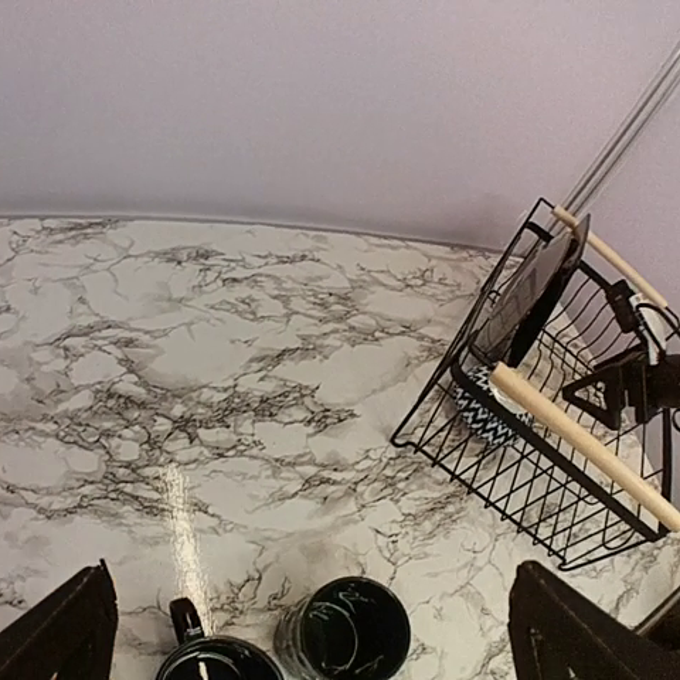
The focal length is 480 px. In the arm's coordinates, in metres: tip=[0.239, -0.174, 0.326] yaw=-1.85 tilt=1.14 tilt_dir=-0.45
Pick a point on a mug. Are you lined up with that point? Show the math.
Mug: at (217, 658)
Going straight down, the gripper lands at: (193, 646)
Error right in the picture ≈ 0.018 m
Error up in the picture ≈ -0.006 m
Picture right, in the arm's axes = (cos(yaw), sin(yaw)) = (cos(-1.85), sin(-1.85)) = (-0.276, -0.961)
Picture up, in the arm's axes = (-sin(yaw), cos(yaw)) = (0.961, -0.276)
Move = error right * picture right + error up * picture up = 0.018 * (-0.276, -0.961) + (-0.006) * (0.961, -0.276) = (-0.011, -0.016) m
Target = tip + move = (0.239, -0.174) + (-0.011, -0.016) = (0.228, -0.190) m
Length of the move = sqrt((-0.011)^2 + (-0.016)^2) = 0.019 m
Lined up (within 0.02 m)? 0.019 < 0.02, so yes
